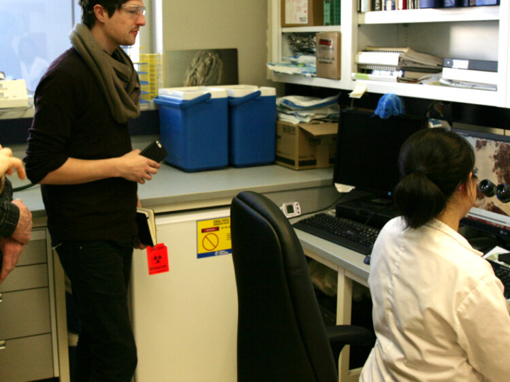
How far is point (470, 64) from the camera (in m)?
2.121
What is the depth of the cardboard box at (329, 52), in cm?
275.2
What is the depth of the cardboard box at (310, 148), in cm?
277.5
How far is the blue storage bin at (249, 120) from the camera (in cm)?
283.0
